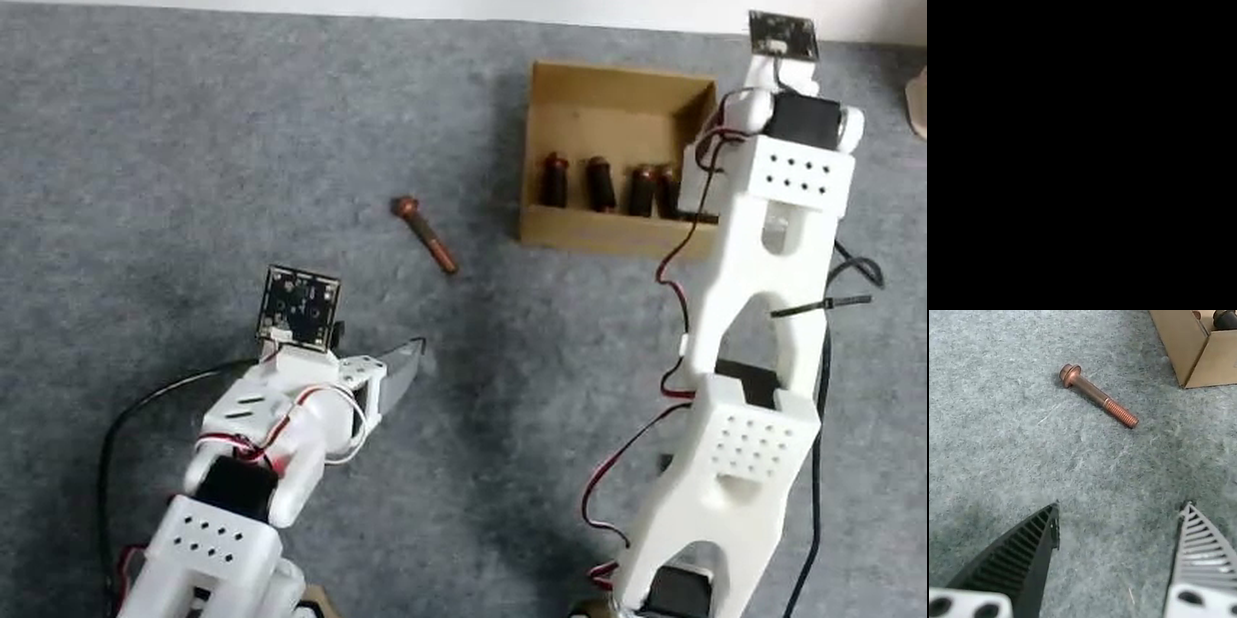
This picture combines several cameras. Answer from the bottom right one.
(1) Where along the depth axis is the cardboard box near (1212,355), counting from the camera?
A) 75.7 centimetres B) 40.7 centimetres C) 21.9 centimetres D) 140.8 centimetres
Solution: C
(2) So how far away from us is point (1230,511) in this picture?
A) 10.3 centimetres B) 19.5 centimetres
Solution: B
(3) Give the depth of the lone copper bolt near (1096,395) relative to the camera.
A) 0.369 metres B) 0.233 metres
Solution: B
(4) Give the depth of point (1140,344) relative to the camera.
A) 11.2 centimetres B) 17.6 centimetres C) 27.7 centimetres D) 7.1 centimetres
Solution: C
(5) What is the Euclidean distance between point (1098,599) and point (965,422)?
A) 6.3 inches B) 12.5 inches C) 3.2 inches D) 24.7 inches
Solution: A
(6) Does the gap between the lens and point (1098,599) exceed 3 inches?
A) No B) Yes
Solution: B
